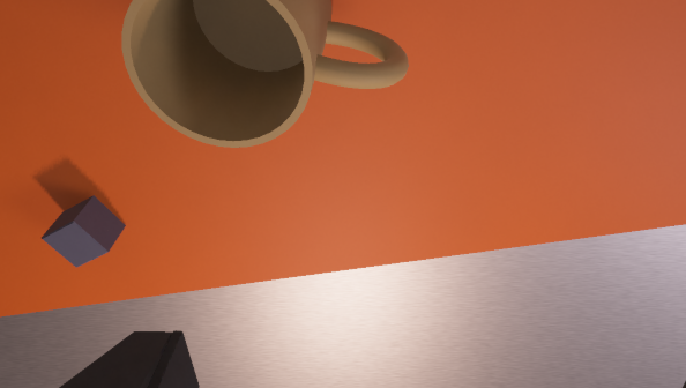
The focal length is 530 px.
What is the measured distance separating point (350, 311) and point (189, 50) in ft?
0.68

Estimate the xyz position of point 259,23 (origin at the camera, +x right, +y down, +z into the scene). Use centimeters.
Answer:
(-3.9, -8.1, 25.8)

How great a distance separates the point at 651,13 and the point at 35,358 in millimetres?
474

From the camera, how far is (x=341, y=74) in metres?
0.20

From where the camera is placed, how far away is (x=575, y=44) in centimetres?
25.4

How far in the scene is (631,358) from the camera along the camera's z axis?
383 mm

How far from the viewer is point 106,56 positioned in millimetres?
279

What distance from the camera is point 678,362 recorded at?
1.254 feet

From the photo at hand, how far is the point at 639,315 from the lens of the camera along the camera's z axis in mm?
357

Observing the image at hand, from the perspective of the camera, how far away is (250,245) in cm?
34.5

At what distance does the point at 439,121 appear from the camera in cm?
28.4

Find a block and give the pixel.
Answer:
(84, 231)

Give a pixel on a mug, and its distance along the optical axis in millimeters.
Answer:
(241,45), 265 millimeters

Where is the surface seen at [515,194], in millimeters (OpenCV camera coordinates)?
(103, 0, 307)
